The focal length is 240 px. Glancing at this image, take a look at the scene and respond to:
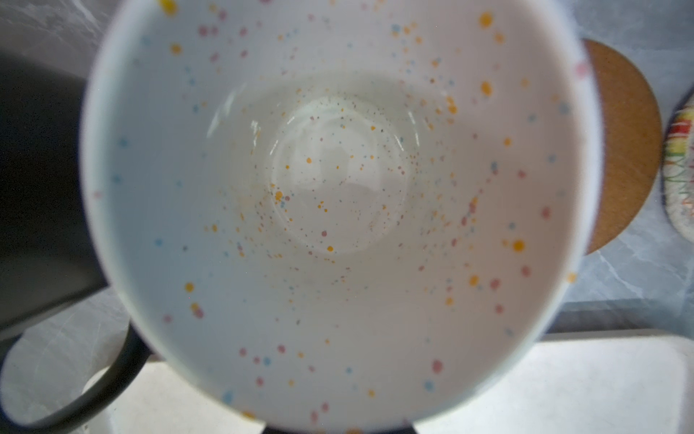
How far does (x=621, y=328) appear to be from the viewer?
149 millimetres

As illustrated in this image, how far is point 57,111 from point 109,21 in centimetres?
11.8

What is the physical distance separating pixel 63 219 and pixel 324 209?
0.292 ft

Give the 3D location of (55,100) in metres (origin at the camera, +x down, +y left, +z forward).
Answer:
(-0.028, 0.076, 0.065)

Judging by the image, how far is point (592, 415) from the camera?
0.153 meters

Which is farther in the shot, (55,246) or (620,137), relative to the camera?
(620,137)

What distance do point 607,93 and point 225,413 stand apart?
0.923ft

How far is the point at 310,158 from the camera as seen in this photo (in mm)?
122

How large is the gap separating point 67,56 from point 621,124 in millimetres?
304

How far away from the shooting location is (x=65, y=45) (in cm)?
13.9

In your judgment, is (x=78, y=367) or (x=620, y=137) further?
(x=78, y=367)

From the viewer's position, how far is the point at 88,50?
139mm

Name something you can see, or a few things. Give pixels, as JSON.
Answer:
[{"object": "black mug", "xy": [37, 188]}]

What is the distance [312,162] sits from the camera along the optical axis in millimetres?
122

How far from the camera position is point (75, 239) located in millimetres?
65

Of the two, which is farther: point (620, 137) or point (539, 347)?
point (539, 347)

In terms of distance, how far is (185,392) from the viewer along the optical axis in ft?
0.529

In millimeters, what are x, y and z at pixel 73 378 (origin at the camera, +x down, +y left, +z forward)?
(107, 182, 167)
